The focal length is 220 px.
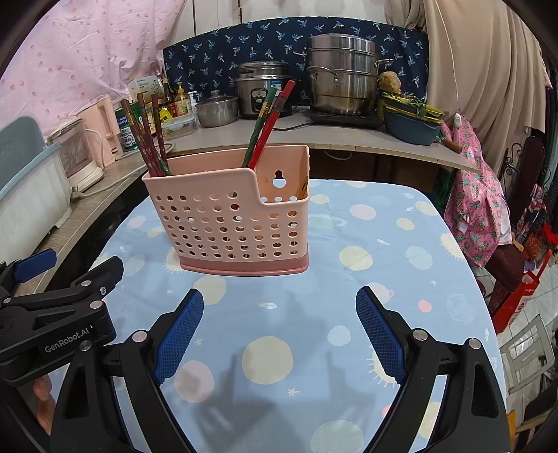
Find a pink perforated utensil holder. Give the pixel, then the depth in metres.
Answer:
(234, 216), 0.224 metres

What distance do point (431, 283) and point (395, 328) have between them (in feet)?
0.760

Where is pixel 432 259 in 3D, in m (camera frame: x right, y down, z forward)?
(0.233, 0.038, 0.269)

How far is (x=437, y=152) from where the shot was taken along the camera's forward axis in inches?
22.36

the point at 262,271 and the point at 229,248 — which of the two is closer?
the point at 229,248

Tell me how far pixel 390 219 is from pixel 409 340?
0.322m

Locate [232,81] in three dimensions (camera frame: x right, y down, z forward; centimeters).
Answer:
(-26.0, -83.5, 94.8)

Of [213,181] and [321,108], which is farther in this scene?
[321,108]

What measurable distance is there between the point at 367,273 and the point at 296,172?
0.516 ft

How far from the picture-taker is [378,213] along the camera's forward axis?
0.360 meters

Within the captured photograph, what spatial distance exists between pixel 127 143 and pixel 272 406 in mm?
954

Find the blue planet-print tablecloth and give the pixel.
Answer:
(366, 244)

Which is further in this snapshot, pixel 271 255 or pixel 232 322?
pixel 271 255

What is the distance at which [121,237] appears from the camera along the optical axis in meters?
0.356

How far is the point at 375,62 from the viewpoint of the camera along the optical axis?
530mm

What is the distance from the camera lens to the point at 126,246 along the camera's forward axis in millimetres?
335

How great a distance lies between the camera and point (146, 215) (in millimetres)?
409

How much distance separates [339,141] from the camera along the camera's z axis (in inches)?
22.82

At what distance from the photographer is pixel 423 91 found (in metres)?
0.704

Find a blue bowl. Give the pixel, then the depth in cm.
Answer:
(412, 129), 56.2 cm
